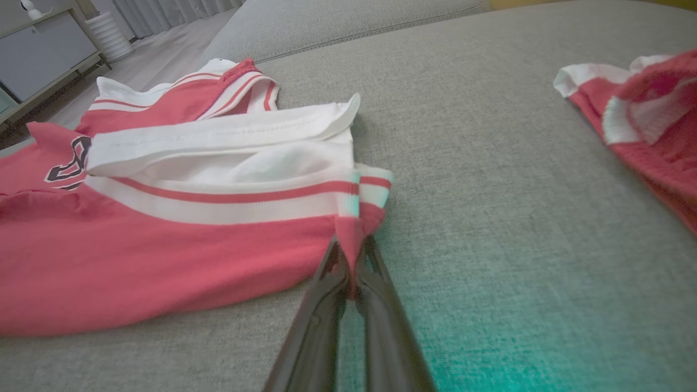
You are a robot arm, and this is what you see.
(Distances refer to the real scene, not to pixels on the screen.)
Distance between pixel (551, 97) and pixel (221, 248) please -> It comes to 0.181 meters.
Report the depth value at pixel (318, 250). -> Pixel (318, 250) sits about 0.101 meters away.
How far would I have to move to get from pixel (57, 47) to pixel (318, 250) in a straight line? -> ~2.971 meters
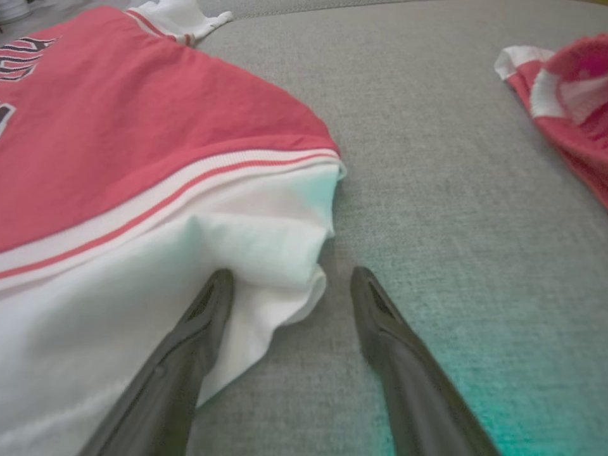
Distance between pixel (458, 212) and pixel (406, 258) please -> It comes to 0.028 meters.
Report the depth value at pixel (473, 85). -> Pixel (473, 85) sits about 0.166 meters away.
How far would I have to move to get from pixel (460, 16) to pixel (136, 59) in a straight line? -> ~0.231 meters
